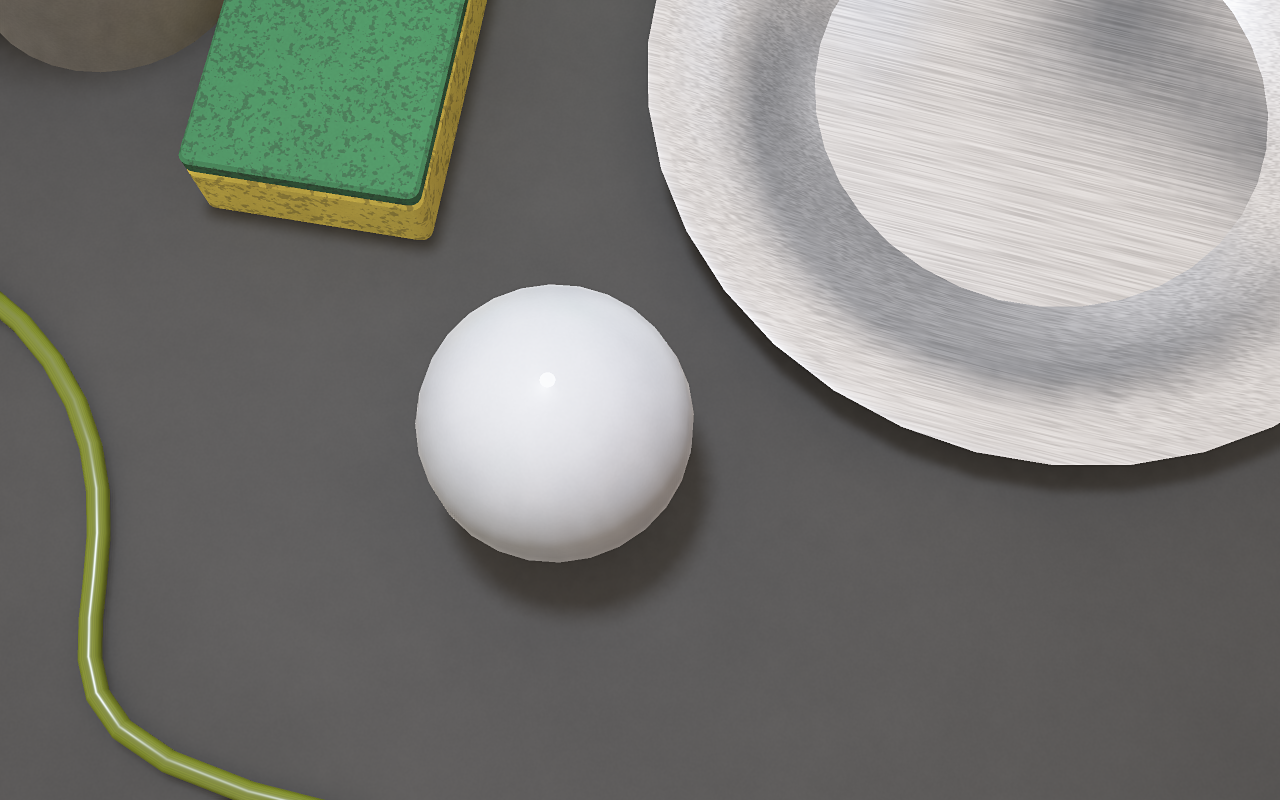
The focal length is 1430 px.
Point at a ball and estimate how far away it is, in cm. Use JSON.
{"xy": [554, 423], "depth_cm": 31.3}
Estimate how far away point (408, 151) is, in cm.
37.3
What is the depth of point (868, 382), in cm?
36.9
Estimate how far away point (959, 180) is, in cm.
39.9
